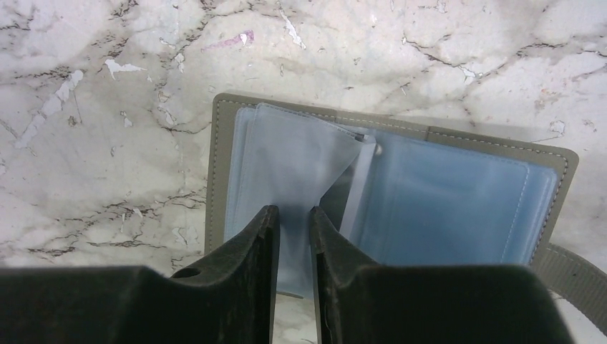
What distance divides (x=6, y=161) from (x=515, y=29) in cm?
26.6

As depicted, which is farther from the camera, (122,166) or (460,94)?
(122,166)

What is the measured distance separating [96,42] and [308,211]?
132 millimetres

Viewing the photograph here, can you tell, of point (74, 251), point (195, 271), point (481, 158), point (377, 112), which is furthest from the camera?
point (74, 251)

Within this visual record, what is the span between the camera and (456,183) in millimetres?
130

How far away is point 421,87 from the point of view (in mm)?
142

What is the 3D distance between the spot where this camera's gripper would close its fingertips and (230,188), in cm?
3.6

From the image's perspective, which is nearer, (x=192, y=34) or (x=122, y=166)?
(x=192, y=34)

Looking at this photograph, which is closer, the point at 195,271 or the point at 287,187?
the point at 195,271

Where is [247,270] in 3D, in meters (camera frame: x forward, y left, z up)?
(0.076, 0.014, -0.024)

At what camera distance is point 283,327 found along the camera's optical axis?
18.2cm

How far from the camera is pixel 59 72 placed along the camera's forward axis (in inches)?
6.12

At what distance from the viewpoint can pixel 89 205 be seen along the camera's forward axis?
17.3 cm

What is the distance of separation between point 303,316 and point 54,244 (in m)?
0.15

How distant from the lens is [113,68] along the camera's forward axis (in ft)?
0.50

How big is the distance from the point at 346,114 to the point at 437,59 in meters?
0.05

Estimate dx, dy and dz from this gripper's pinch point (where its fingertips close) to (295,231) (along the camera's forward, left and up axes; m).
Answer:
(0.009, 0.000, -0.011)

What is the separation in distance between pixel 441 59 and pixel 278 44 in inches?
2.92

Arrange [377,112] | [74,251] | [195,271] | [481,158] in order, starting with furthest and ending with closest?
[74,251], [377,112], [481,158], [195,271]

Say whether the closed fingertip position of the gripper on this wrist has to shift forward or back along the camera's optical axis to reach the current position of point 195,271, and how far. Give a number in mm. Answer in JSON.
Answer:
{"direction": "back", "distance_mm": 76}

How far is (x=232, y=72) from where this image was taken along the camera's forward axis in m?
0.15

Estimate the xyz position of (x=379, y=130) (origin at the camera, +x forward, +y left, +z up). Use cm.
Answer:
(14.5, -3.4, 2.0)

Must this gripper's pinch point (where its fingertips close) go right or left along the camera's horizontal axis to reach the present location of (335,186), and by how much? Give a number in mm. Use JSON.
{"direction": "right", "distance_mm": 19}

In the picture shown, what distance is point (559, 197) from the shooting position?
0.486 feet

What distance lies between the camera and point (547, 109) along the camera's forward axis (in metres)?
0.14

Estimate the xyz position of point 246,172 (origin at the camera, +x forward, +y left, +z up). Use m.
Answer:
(0.153, 0.029, 0.001)

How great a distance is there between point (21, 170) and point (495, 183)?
0.786 feet
